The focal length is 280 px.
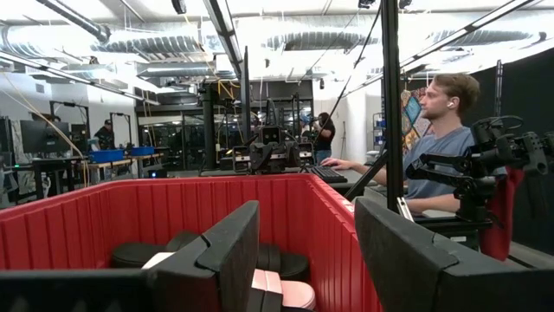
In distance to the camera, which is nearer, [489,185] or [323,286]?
[323,286]

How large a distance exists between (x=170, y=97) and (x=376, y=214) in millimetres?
6670

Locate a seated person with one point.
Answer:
[441, 148]

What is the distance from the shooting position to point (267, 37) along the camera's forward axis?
164.72 inches

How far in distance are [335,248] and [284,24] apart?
4389mm

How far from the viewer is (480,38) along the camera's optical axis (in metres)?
4.126

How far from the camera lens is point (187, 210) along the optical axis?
598mm

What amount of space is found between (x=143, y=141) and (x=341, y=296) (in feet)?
21.295

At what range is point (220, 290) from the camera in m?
0.061

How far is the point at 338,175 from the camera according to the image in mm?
1296

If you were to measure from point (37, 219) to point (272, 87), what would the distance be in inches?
231.68

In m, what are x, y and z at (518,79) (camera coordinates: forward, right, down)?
(2.466, 2.125, -0.709)

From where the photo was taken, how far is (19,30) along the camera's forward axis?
12.791ft

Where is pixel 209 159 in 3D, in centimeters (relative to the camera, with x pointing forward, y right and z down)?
(131.7, -32.5, 0.0)

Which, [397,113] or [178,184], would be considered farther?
[397,113]

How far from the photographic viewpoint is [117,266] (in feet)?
1.727

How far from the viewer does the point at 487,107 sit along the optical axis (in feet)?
9.199

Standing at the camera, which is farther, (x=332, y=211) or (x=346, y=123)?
(x=346, y=123)
